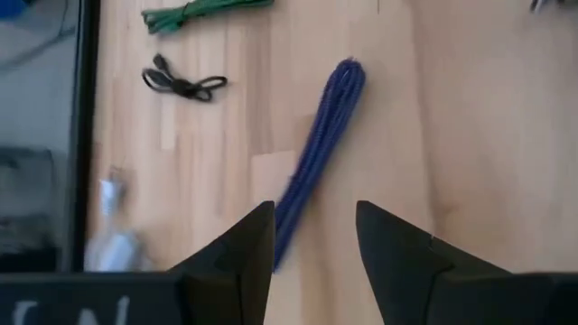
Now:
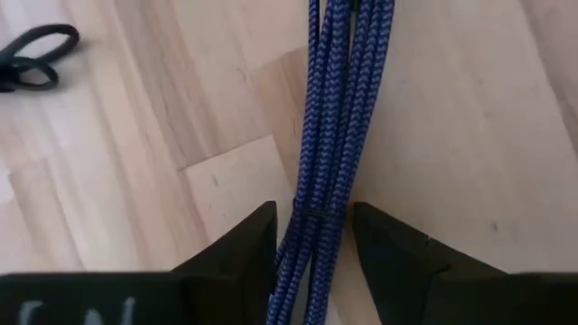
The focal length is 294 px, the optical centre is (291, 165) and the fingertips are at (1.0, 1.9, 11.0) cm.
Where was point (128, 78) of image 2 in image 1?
[240, 104]
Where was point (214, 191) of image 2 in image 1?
[262, 174]
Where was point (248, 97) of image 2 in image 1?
[291, 128]
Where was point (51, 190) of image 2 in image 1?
[190, 149]
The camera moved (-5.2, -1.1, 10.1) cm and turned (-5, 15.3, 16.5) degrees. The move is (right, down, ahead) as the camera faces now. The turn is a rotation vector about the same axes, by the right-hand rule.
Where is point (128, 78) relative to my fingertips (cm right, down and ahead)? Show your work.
Same point in image 1: (240, 104)
Lens distortion: small, but the shift is too small to rely on once the turn is undone
Estimated depth ≈ 11.9 cm
Right of the camera = (x − centre x) × depth ÷ focal length = (128 − 291) × 11.9 ÷ 294 = -6.6 cm
Down from the camera = (y − centre y) × depth ÷ focal length = (78 − 165) × 11.9 ÷ 294 = -3.5 cm
Offset = (right, down, depth) − fingertips = (-6.6, -3.5, 11.9) − (1.0, 1.9, 11.0) = (-7.6, -5.4, 0.9) cm
Would closing now pinch that exact spot? no
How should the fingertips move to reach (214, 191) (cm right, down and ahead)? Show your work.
Same point in image 1: (262, 174)
Lens distortion: small
Corrected for the turn = (262, 174) rotated by (5, -15.3, -16.5) degrees = (180, 168)
Parallax in x = 180 − 214 = -34 px
Pixels from centre = 180 − 291 = -111 px
Depth = (focal length × move right − pixels from centre × move ahead) ÷ parallax = (294 × (-5.2) − (-111) × 10.1) ÷ (-34) = (-1528.8 − (-1121.1)) ÷ (-34) = -407.7 ÷ (-34) = 12.0 cm
Right of the camera = (x − centre x) × depth ÷ focal length = (214 − 291) × 12.0 ÷ 294 = -3.1 cm
Down from the camera = (y − centre y) × depth ÷ focal length = (191 − 165) × 12.0 ÷ 294 = 1.1 cm
Offset = (right, down, depth) − fingertips = (-3.1, 1.1, 12.0) − (1.0, 1.9, 11.0) = (-4.1, -0.8, 1.0) cm
Would closing now pinch that exact spot? maybe
